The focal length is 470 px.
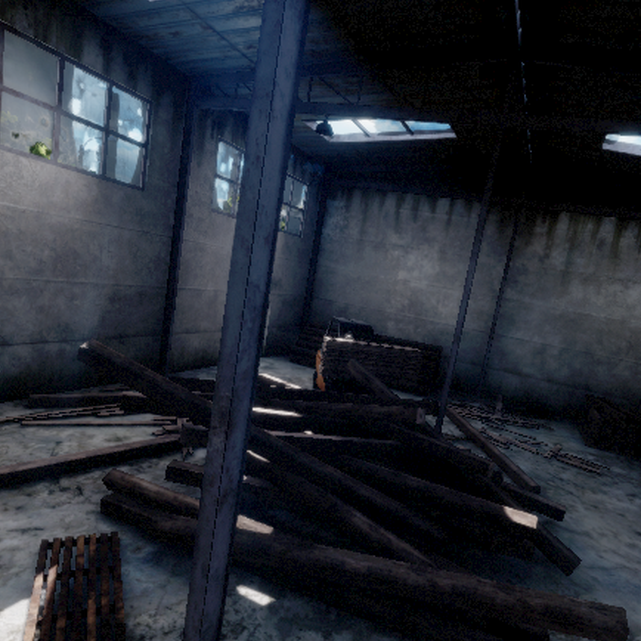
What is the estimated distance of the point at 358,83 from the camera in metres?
12.1

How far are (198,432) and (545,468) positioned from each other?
28.2 feet

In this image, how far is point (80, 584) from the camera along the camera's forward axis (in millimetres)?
5033

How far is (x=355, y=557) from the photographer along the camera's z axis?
16.4 ft

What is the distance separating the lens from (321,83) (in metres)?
12.4

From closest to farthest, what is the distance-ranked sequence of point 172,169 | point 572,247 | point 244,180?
point 244,180 → point 172,169 → point 572,247

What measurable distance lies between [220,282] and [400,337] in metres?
7.54

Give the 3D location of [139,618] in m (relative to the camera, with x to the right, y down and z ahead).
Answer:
(-1.80, 3.02, 4.77)

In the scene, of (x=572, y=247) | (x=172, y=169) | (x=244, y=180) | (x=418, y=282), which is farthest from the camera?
(x=418, y=282)

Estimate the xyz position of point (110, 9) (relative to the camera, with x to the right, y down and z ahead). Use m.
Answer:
(-4.03, -6.03, 10.30)

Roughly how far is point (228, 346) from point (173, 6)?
9.59 metres

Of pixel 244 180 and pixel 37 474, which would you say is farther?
pixel 37 474

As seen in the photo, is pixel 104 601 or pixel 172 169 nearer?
pixel 104 601

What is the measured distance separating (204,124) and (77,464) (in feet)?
31.9

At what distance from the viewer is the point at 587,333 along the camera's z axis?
1594 cm

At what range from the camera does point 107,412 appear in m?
10.2

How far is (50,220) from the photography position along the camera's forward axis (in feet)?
34.2

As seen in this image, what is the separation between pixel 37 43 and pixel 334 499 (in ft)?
32.3

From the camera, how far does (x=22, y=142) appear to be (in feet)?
113

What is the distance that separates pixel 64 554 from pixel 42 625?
3.60ft

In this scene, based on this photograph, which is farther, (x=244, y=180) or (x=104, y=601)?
(x=104, y=601)

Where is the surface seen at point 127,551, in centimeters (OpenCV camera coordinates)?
(-231, 283, 581)

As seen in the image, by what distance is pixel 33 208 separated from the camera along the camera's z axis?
33.1 feet
